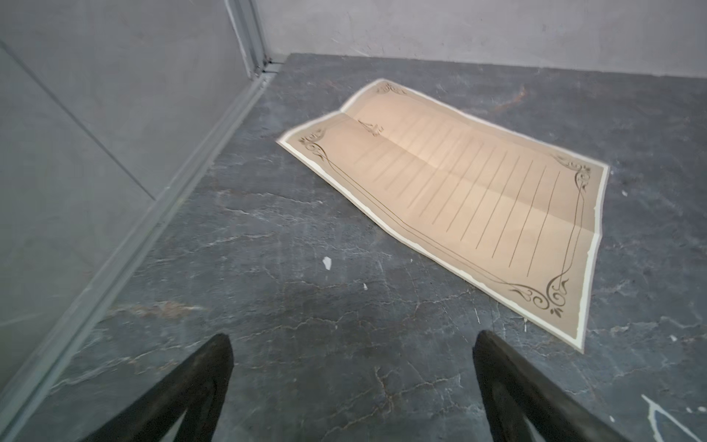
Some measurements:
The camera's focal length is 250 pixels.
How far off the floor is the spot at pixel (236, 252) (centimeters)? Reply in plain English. Its height is 0.0 cm.
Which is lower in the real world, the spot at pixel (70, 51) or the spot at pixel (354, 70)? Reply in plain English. The spot at pixel (354, 70) is lower.
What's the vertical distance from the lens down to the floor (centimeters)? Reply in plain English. The camera is at 17.6 cm.
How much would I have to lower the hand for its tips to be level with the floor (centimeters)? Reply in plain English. The drop is 7.0 cm.
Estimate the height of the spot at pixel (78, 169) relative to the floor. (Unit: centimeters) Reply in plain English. Its height is 2.9 cm.
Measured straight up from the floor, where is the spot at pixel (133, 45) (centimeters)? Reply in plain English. It's 7.7 cm up.
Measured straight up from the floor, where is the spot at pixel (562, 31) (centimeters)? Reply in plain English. It's 3.4 cm up.
